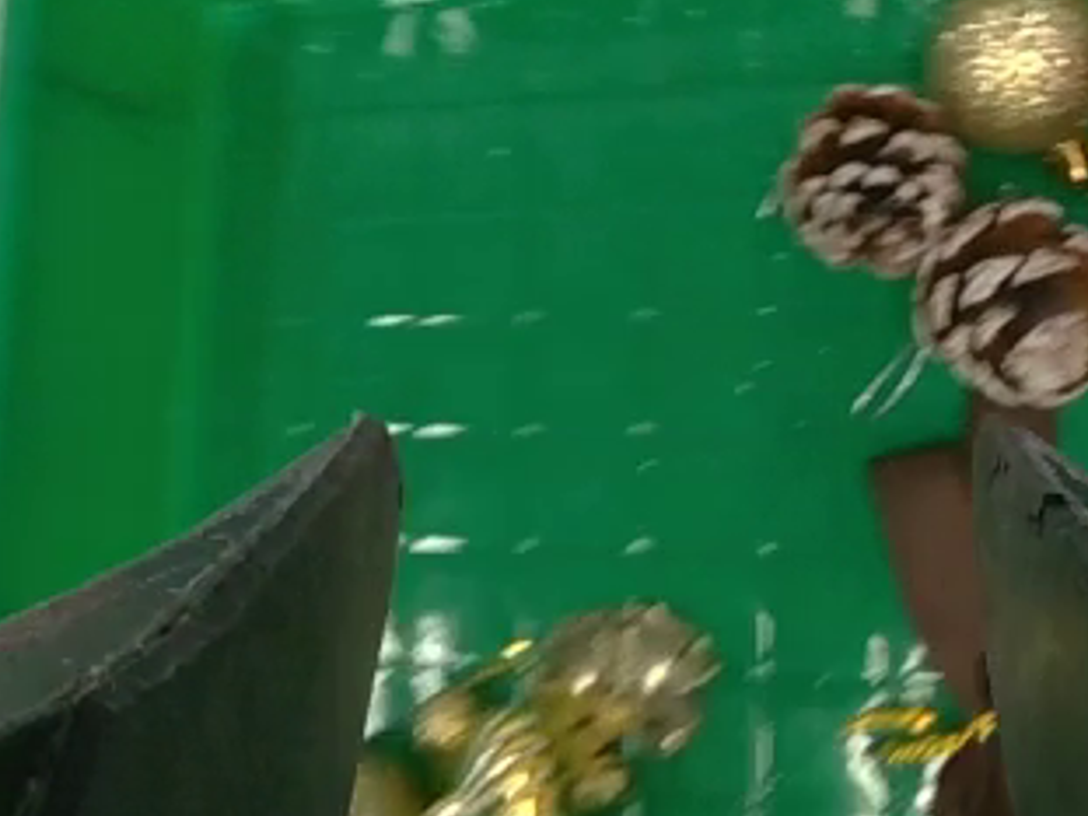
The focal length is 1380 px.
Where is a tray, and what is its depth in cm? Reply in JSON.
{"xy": [397, 110], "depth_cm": 32.7}
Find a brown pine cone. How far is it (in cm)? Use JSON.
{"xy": [872, 190], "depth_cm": 26.3}
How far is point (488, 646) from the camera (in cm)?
30.0
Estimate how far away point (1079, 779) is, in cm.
10.7
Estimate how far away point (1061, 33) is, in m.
0.258
